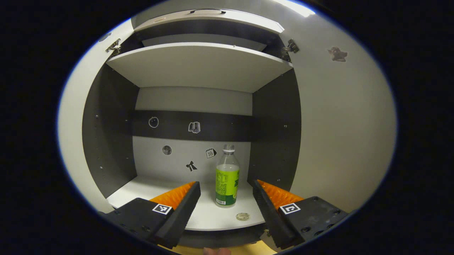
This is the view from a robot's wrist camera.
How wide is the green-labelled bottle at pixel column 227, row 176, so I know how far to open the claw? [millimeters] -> ~59 mm
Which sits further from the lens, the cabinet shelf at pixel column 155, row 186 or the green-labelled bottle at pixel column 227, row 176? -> the cabinet shelf
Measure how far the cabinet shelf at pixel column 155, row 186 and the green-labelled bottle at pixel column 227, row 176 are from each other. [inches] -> ~12.5 in
